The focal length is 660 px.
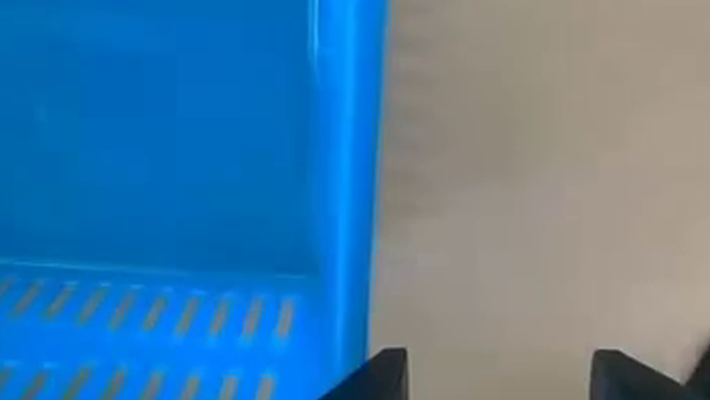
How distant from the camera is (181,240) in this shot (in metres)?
0.203

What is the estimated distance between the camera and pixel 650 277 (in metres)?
0.212

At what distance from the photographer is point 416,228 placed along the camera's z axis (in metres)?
0.204

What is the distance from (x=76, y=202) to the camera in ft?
0.651

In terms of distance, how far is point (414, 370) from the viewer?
223 mm

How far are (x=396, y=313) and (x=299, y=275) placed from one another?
0.034 m

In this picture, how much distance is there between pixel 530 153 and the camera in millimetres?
198

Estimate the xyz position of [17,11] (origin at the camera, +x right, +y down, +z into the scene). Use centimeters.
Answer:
(-8.3, -4.6, 18.0)

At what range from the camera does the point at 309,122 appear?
0.190 m

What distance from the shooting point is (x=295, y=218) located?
20.1 centimetres

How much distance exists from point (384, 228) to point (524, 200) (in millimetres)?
45

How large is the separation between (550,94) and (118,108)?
121 millimetres

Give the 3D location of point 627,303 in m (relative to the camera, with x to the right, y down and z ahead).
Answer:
(0.095, 0.036, 0.216)

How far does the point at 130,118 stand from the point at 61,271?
0.054 m

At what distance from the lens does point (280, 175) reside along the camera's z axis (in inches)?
7.71

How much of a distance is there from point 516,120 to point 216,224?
0.094 meters

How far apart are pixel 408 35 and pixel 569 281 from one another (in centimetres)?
9.6

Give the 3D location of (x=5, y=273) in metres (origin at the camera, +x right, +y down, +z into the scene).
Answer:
(-0.103, 0.022, 0.207)
